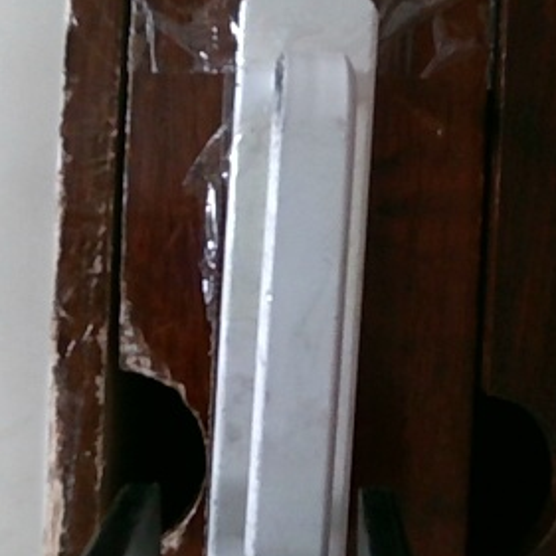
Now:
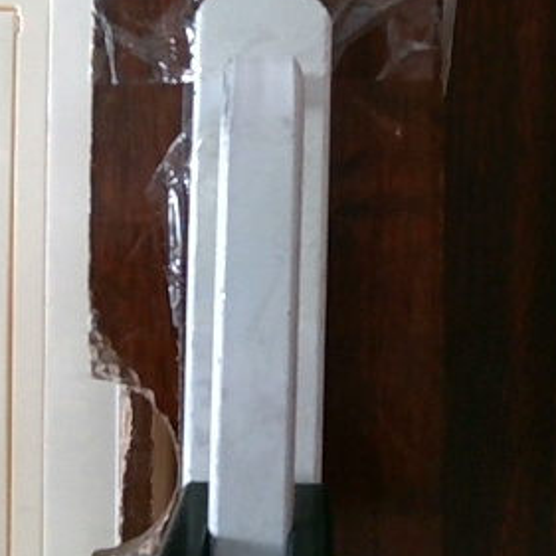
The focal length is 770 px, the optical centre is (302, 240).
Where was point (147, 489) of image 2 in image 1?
out of view
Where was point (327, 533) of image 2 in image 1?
on the gripper
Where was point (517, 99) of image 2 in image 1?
out of view
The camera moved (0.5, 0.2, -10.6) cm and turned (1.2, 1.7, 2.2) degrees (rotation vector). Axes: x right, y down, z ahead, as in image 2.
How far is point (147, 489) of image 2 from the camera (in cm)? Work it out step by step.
Match in image 1: out of view, so can't triangulate
Depth by eye: about 27.0 cm
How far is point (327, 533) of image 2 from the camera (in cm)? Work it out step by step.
Match in image 1: it moves with the camera, so can't triangulate
Depth by eye: about 13.6 cm
